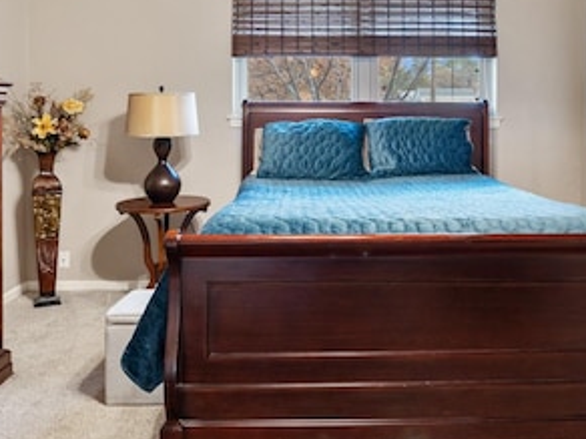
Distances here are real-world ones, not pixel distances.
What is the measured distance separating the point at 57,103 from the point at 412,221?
9.79ft

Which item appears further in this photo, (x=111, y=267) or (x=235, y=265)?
(x=111, y=267)

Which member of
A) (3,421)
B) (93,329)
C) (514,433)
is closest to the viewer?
(514,433)

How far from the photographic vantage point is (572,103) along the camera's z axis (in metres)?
4.26

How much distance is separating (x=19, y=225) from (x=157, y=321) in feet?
8.50

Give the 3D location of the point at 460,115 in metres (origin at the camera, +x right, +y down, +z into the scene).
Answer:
(1.09, -0.68, 4.21)

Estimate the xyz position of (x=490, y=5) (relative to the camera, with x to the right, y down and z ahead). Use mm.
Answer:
(1296, -1406, 4198)

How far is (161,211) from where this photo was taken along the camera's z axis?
12.5 feet

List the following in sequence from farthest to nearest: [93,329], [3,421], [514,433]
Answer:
[93,329] → [3,421] → [514,433]

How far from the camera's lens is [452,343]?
206 cm

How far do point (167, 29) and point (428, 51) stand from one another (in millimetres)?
1699

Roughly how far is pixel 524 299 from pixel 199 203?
7.66 ft

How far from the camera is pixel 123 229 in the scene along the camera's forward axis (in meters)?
4.45

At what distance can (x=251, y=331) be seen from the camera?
2076 millimetres

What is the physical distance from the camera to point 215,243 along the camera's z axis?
2.03 metres

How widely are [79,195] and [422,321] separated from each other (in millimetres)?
3003

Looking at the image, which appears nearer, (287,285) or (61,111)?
(287,285)

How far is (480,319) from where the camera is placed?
2.05 m

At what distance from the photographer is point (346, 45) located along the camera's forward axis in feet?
13.9

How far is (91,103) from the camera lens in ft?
14.3

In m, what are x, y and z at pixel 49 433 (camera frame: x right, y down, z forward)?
(-0.85, 0.75, 2.49)

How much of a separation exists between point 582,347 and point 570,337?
0.05 m

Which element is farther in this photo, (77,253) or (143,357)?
(77,253)
